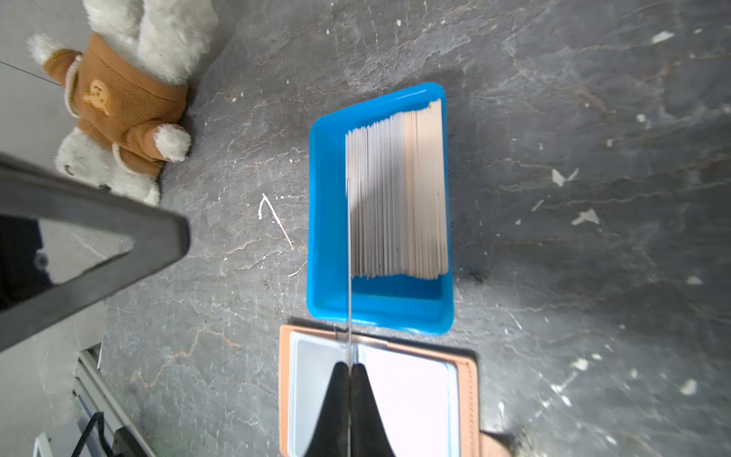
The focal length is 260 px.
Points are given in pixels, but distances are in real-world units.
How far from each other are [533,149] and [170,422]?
0.468 m

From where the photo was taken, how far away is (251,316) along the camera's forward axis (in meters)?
0.264

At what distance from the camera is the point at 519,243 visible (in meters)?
0.153

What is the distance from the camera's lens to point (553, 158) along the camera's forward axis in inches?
5.83

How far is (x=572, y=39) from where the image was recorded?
0.148 m

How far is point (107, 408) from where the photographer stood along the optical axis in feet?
1.362

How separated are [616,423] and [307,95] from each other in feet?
0.987

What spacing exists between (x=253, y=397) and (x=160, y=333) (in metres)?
0.194

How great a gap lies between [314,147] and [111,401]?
53.0 centimetres

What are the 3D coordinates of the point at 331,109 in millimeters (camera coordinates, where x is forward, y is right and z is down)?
(233, -17, -102)

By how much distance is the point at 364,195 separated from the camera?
152 millimetres

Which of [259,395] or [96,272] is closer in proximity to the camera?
[96,272]

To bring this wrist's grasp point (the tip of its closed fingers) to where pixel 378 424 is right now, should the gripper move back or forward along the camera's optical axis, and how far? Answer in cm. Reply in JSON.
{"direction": "back", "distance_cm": 3.0}

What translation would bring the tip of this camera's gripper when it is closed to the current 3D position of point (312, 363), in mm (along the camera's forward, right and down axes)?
(115, -30, 52)

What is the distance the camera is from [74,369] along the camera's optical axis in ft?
1.626

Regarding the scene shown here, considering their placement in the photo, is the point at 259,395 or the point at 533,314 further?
the point at 259,395

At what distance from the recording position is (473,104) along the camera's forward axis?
172 millimetres

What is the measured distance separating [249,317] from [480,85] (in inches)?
10.89

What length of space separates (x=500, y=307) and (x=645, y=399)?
6.8 centimetres

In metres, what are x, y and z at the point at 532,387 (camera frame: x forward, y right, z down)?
(0.145, 0.104, 0.084)

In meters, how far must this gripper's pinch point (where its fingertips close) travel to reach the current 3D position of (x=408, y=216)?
0.079

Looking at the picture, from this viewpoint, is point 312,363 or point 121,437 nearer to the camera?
point 312,363

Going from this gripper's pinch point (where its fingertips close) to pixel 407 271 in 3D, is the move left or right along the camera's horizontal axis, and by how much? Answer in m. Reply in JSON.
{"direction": "right", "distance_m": 0.031}

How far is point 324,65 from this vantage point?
0.241 m

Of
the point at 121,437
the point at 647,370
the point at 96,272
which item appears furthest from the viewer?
the point at 121,437

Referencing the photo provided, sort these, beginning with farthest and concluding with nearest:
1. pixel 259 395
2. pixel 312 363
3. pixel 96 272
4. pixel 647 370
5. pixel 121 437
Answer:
1. pixel 121 437
2. pixel 259 395
3. pixel 312 363
4. pixel 647 370
5. pixel 96 272

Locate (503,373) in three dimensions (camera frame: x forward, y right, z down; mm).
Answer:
(152, 91, 81)
